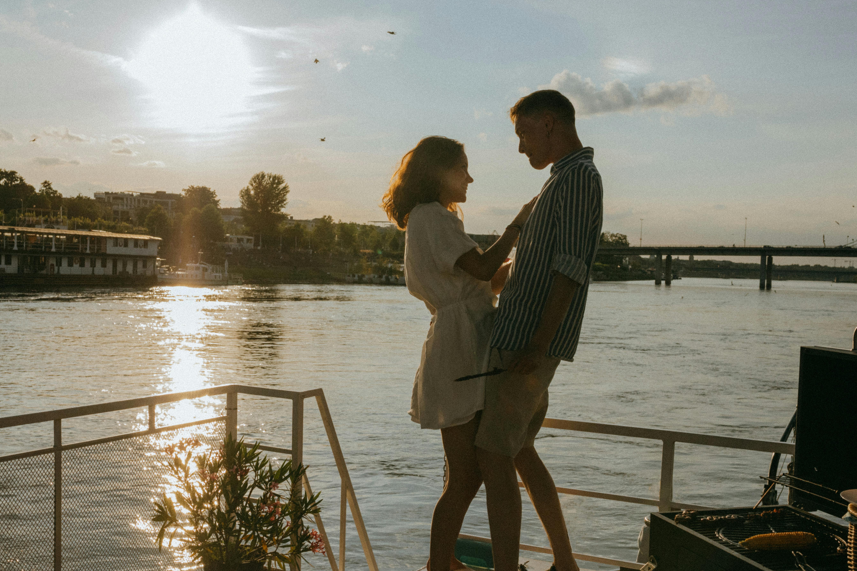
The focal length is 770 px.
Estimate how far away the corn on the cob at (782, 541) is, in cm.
154.0
